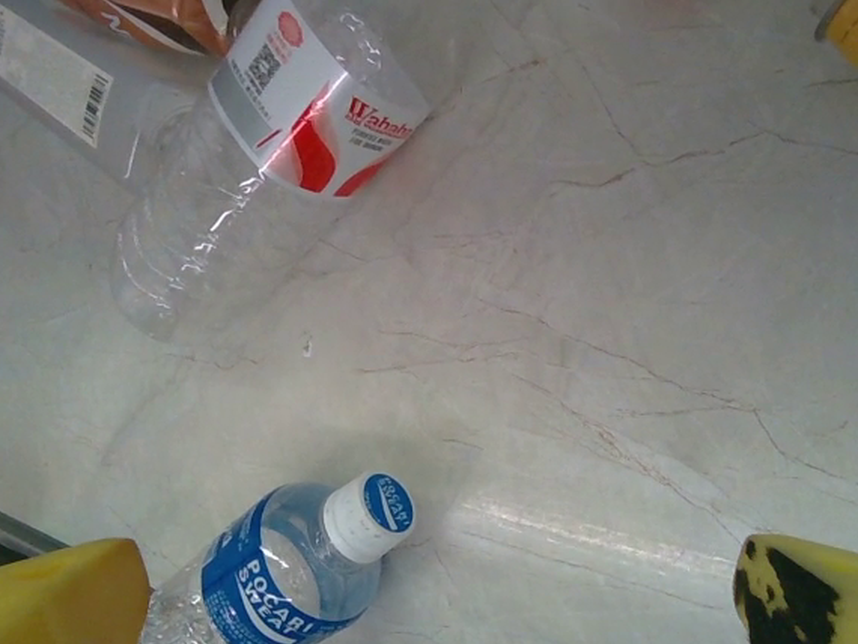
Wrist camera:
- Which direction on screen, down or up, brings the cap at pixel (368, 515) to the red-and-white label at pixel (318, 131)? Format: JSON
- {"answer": "up"}
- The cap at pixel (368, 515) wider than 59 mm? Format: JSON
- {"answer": false}
